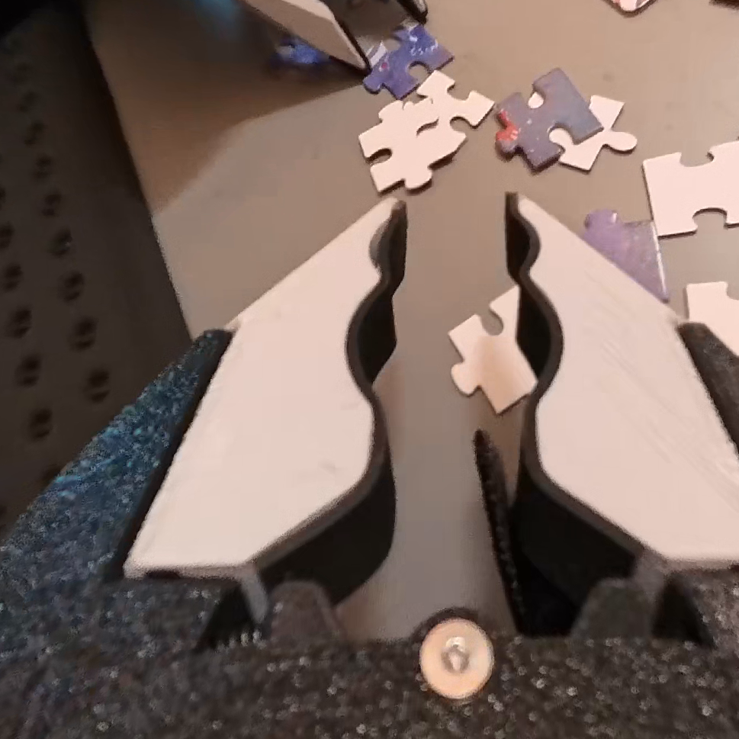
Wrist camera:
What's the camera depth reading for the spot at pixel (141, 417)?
roughly 87 mm
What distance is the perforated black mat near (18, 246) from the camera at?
roughly 261 mm
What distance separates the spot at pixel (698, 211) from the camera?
roughly 169 mm
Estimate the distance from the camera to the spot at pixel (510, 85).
roughly 206 mm
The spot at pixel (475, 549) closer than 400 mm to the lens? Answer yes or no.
yes
